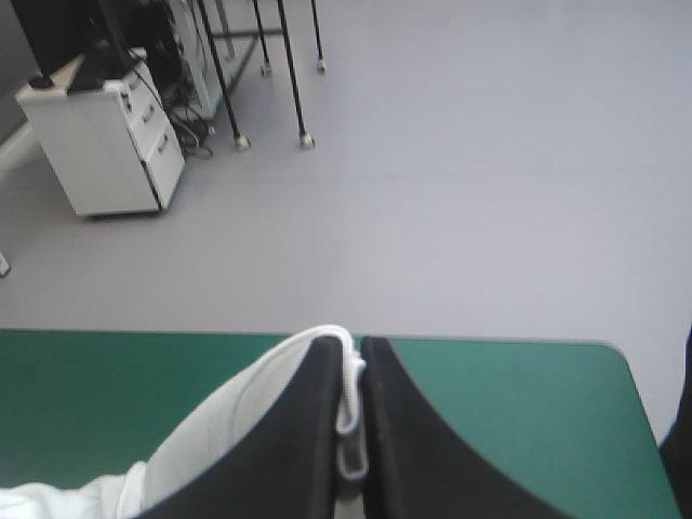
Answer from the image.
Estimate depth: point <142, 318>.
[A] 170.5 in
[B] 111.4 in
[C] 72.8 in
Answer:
C
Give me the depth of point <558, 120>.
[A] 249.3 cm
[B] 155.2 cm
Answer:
A
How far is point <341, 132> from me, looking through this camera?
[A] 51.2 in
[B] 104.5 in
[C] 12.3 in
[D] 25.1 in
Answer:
B
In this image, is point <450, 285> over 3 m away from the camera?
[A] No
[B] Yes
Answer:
A
